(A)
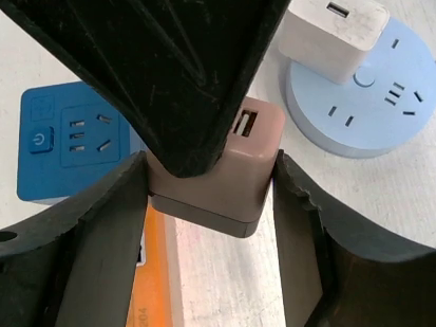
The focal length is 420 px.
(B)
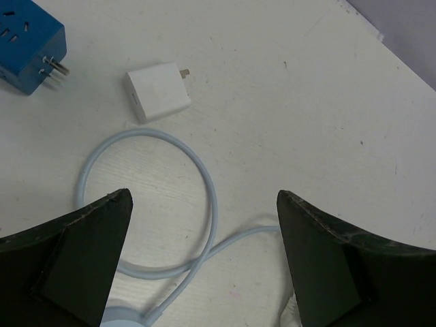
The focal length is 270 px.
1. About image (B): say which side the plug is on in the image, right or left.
left
